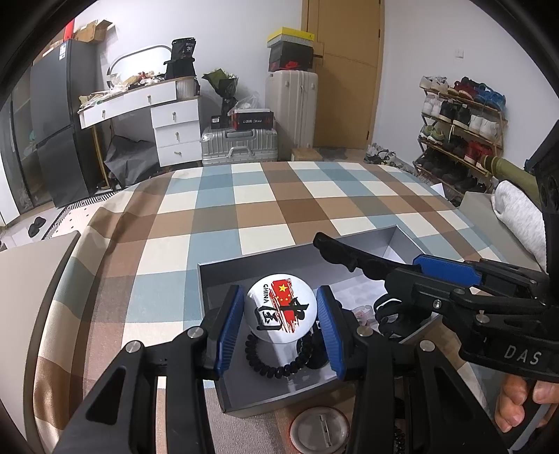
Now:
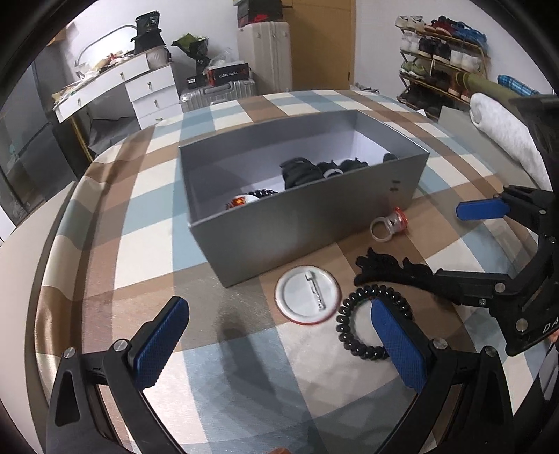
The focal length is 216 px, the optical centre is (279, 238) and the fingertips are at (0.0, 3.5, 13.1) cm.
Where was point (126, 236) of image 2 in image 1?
[130, 325]
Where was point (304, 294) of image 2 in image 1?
[317, 433]
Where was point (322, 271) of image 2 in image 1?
[336, 412]
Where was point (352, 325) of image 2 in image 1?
out of view
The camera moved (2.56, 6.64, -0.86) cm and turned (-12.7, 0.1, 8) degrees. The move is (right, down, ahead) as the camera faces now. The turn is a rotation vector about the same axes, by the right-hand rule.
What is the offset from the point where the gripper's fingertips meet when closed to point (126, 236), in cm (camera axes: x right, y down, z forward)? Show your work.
Same point in image 1: (130, 325)
Lens distortion: too large to triangulate
Depth by eye ~ 17.7 cm
Right of the camera ~ -15.4 cm
Down from the camera ~ -0.3 cm
Offset = (right, down, depth) - fingertips = (-15.4, -0.3, 17.7) - (0.0, 3.5, 13.1) = (-15.4, -3.8, 4.6) cm
Would closing now pinch that exact spot? no
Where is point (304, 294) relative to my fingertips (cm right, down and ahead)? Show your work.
Same point in image 1: (317, 433)
Lens distortion: too large to triangulate
Depth by eye ~ 13.4 cm
Right of the camera = (x - centre x) * depth / focal length = (304 - 279) * 13.4 / 216 = 1.6 cm
Down from the camera = (y - centre y) * depth / focal length = (294 - 238) * 13.4 / 216 = 3.5 cm
Offset = (right, down, depth) - fingertips = (1.6, 3.5, 13.4) - (0.0, 3.5, 13.1) = (1.6, 0.0, 0.3) cm
Would closing now pinch that exact spot? yes
